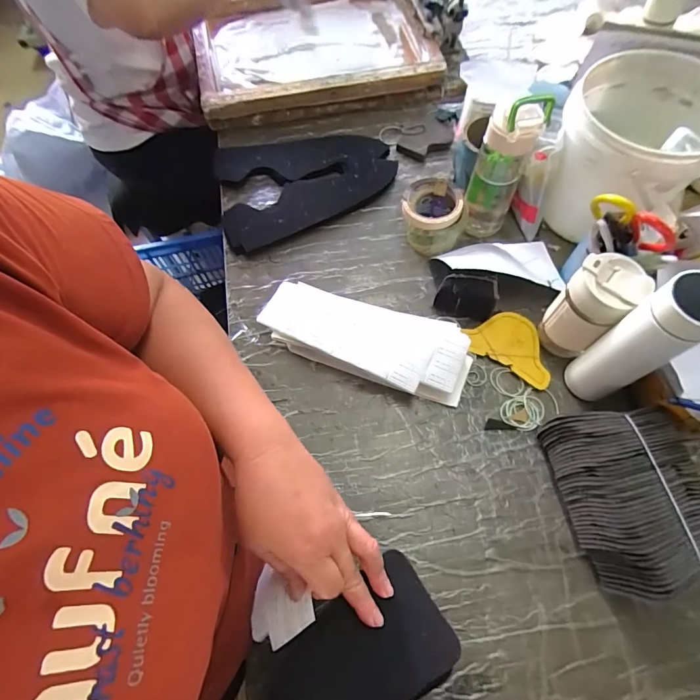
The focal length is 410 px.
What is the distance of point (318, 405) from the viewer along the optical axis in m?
0.583

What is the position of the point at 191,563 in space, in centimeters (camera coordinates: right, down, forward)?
(-9.7, 13.0, 25.0)

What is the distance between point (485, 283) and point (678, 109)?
1.254 feet

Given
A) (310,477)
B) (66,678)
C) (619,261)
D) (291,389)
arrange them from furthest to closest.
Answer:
(291,389)
(619,261)
(310,477)
(66,678)

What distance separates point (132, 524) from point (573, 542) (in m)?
0.505

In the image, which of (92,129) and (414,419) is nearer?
(414,419)

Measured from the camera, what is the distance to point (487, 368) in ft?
1.976

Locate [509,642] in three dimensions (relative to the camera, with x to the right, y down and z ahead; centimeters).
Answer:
(18.0, 33.1, 46.2)

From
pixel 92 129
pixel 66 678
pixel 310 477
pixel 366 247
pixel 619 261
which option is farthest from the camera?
pixel 92 129

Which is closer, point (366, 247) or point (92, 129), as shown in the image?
point (366, 247)

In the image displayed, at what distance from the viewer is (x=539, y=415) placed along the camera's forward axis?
1.875 feet

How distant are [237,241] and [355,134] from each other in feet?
1.089

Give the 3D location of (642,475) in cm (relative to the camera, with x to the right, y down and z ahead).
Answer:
(31.9, 13.7, 44.5)

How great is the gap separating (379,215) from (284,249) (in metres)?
0.184

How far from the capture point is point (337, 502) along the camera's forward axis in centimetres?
33.6

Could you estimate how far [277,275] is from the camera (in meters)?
0.676

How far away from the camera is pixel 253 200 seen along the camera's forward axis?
0.744 meters

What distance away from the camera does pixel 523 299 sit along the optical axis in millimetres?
657

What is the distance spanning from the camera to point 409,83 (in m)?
0.813

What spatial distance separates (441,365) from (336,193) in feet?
1.214

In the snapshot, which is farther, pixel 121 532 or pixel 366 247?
pixel 366 247

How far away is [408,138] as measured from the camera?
0.791 metres

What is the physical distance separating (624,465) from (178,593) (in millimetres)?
453
